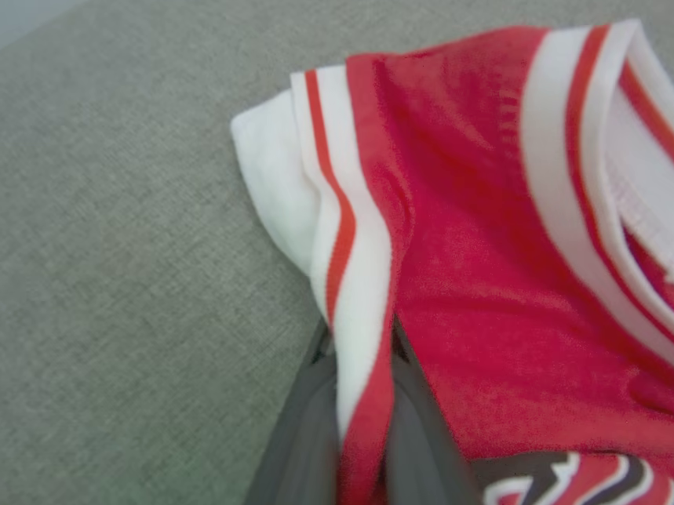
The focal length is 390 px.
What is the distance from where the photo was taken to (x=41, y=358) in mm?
101

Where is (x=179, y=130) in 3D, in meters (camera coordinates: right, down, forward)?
(-0.055, -0.043, 0.136)

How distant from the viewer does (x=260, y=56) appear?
0.500 ft

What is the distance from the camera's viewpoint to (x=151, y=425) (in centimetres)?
9.4

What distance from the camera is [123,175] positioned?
128mm

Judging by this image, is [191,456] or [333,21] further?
[333,21]

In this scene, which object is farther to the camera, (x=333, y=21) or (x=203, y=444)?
(x=333, y=21)

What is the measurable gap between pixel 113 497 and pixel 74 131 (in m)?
0.12

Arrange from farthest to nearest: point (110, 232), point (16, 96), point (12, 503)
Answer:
1. point (16, 96)
2. point (110, 232)
3. point (12, 503)

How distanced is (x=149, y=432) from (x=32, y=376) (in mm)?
35

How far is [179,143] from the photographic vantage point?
13.3cm

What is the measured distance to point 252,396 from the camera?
97 mm

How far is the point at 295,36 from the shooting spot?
15.8cm

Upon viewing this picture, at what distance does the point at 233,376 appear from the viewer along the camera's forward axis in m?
0.10

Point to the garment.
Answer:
(493, 250)

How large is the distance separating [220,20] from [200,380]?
14.9 cm

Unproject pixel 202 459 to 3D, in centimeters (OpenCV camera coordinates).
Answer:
(-3.1, 4.9, 9.1)

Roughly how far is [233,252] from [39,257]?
58 millimetres
